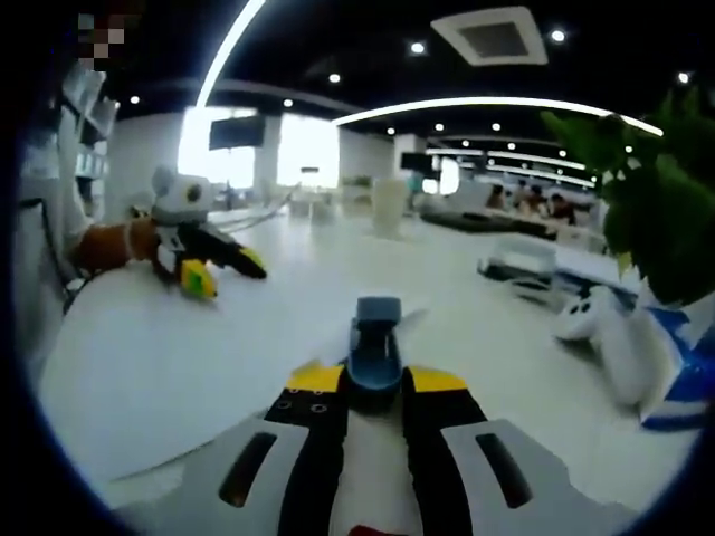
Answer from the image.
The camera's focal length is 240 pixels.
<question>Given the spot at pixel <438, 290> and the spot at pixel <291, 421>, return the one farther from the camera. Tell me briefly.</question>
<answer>the spot at pixel <438, 290></answer>
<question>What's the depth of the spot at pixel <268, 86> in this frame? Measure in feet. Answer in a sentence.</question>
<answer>It's 10.7 feet away.</answer>
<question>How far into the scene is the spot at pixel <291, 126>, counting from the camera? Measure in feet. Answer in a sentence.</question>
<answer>It's roughly 14.2 feet from the lens.</answer>
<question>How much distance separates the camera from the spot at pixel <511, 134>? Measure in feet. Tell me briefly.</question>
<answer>Close to 14.2 feet.</answer>
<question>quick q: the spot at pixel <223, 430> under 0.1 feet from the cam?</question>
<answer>No.</answer>
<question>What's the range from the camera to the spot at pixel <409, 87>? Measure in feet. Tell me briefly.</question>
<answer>11.4 feet from the camera.</answer>
